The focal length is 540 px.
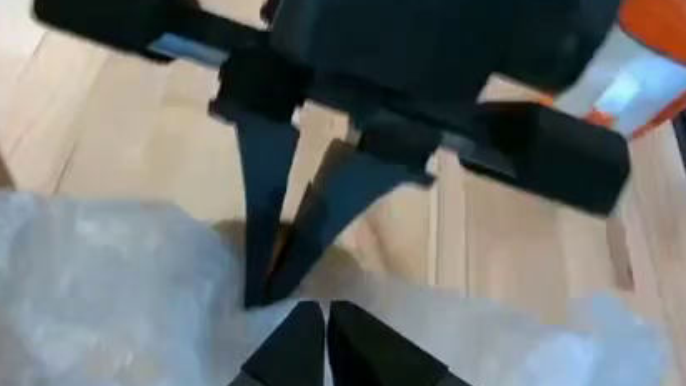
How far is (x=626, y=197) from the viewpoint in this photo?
41.9 cm

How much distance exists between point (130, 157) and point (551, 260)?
0.921ft

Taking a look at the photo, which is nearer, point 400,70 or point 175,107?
point 400,70

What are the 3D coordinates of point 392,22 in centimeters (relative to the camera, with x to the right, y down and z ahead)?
(1.1, -3.9, 12.8)

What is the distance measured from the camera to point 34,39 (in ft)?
1.17

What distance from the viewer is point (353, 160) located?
19.0 centimetres

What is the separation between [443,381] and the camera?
2.82 inches

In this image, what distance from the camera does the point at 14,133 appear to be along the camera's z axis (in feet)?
1.03

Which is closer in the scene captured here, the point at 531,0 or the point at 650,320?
the point at 531,0

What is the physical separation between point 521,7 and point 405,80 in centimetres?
3.0

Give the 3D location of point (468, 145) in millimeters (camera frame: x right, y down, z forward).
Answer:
(43, -16, 196)

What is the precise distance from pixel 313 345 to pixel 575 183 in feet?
0.47

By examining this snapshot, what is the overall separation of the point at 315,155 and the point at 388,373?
0.30m

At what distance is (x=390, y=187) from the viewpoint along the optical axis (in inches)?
7.71

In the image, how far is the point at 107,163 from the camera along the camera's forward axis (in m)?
0.32

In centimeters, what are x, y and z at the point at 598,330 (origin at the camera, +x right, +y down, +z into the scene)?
(15.7, 8.6, 35.0)

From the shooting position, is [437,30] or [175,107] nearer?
[437,30]

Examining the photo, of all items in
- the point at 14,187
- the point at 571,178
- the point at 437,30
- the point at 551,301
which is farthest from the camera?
the point at 551,301

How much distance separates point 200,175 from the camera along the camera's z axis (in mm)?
333

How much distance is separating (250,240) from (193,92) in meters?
0.20

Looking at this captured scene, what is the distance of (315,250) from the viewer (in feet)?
0.68

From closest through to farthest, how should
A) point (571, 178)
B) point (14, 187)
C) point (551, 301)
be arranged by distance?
point (571, 178)
point (14, 187)
point (551, 301)

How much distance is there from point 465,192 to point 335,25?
270 mm
